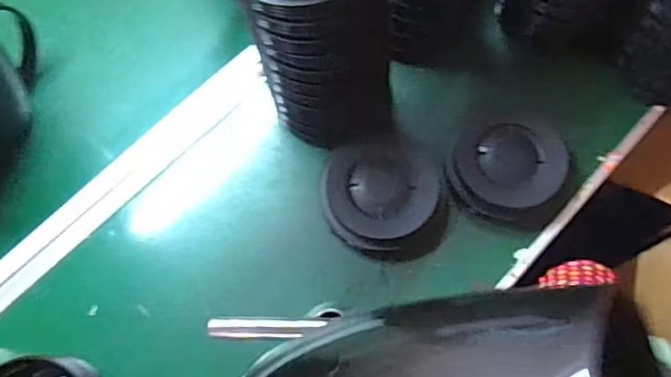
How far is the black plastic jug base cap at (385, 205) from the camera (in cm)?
55.3
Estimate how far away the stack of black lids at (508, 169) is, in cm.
56.3
